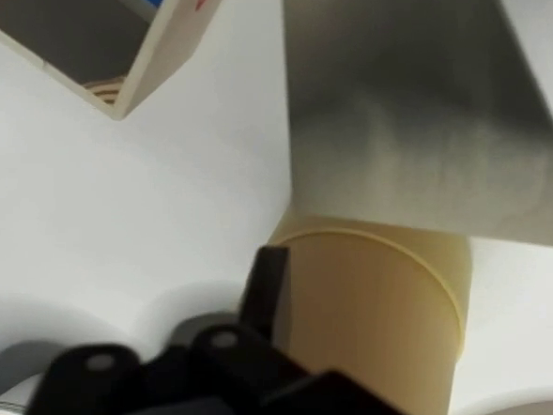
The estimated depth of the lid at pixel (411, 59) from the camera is 12.6 cm.
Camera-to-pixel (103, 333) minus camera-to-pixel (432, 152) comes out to 29.6 cm.
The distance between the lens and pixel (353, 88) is 13.4 cm.
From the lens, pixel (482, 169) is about 13.7 cm away.
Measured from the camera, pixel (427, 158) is 13.9 cm away.
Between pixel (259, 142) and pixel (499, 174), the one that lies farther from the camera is pixel (259, 142).
